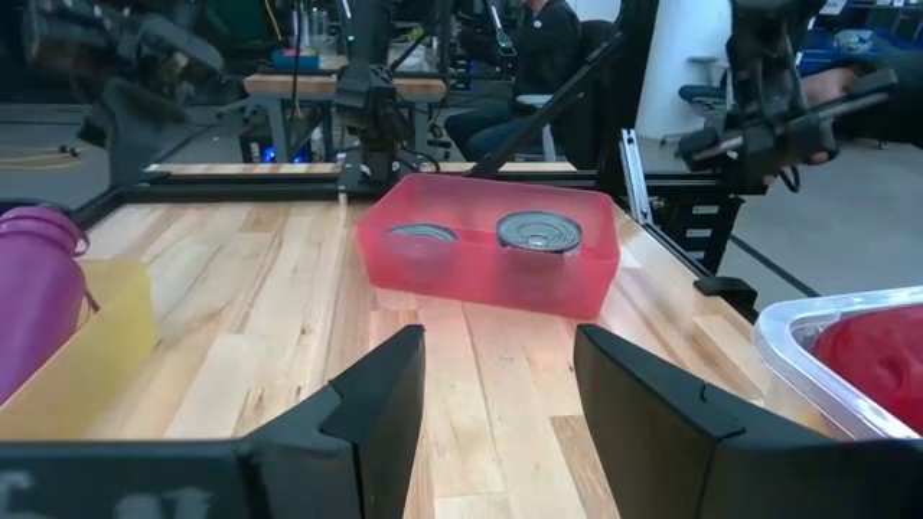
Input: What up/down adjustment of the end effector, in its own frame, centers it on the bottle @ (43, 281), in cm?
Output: The gripper should go 6.0 centimetres down.
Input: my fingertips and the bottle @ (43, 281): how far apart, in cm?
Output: Approximately 34.7 centimetres.
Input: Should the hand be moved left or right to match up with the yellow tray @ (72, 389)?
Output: left
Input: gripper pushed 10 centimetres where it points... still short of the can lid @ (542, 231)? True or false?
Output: true
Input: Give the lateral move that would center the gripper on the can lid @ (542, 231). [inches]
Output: Approximately 2.6 inches to the right.
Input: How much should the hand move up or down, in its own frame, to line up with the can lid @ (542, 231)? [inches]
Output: The gripper should go 2.8 inches down.
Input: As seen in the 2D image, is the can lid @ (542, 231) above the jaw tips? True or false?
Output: True.
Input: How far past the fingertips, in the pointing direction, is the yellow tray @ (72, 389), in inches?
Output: Around 5.9 inches to go.
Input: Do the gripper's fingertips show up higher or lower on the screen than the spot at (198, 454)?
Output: The gripper's fingertips are higher in the shot.
